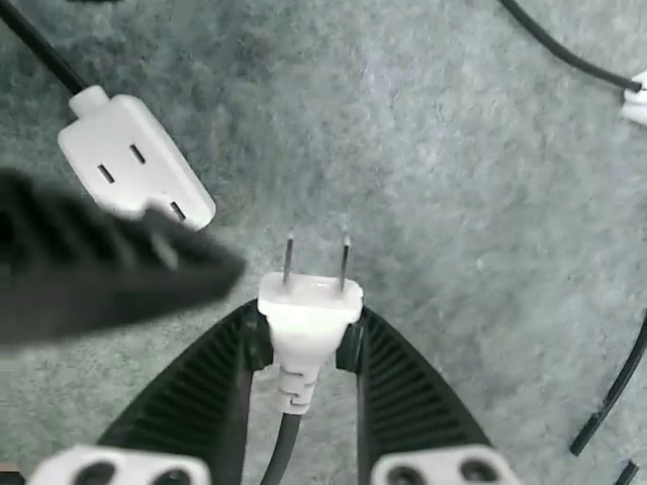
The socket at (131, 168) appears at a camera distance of 0.149 meters.
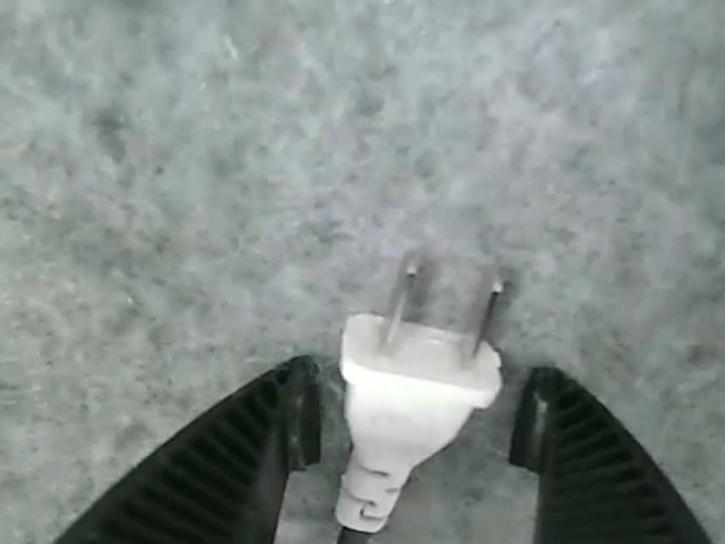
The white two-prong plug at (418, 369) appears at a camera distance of 0.107 meters.
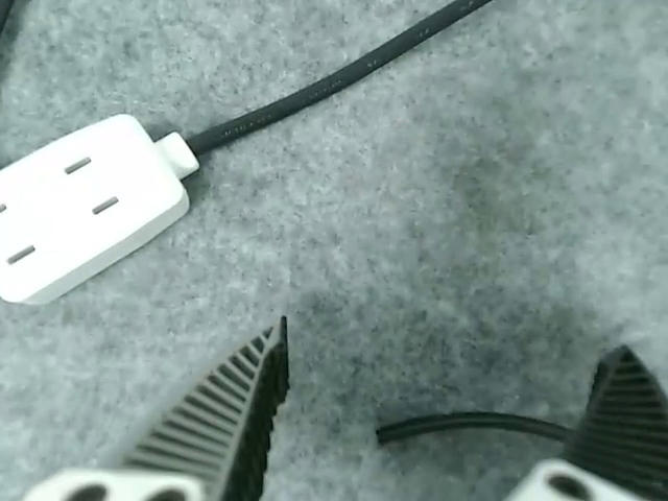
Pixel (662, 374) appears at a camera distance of 0.150 meters.
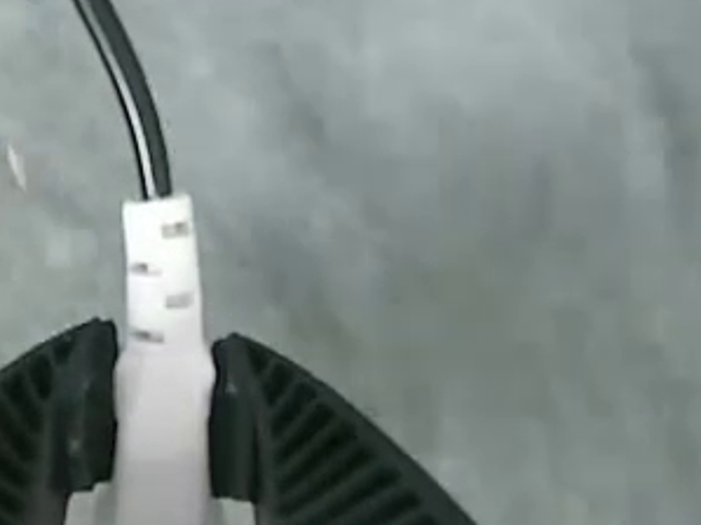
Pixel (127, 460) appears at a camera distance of 0.116 meters.
